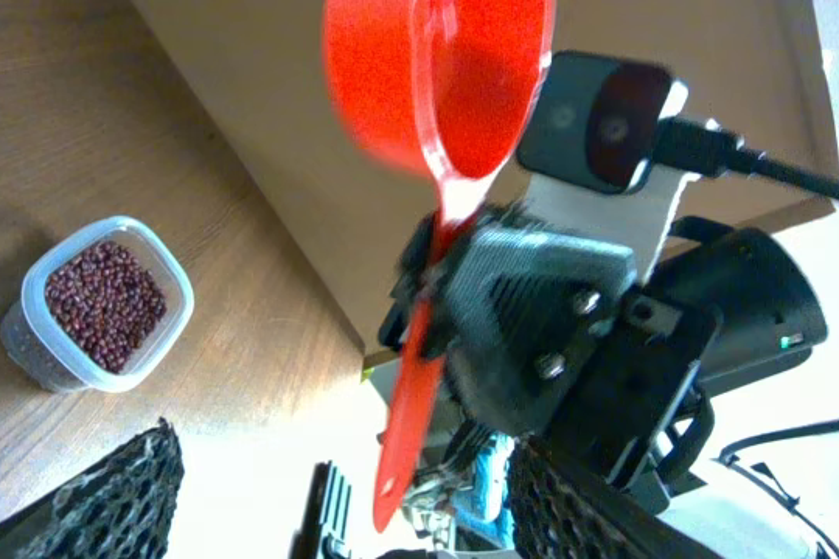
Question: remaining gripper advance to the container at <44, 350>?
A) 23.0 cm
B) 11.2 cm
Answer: A

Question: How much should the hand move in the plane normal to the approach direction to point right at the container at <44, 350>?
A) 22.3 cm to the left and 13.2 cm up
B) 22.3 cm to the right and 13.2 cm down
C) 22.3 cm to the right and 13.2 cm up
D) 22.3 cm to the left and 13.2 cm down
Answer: D

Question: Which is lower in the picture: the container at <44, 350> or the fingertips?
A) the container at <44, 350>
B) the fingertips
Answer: B

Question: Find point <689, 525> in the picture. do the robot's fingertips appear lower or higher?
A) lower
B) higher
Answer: B

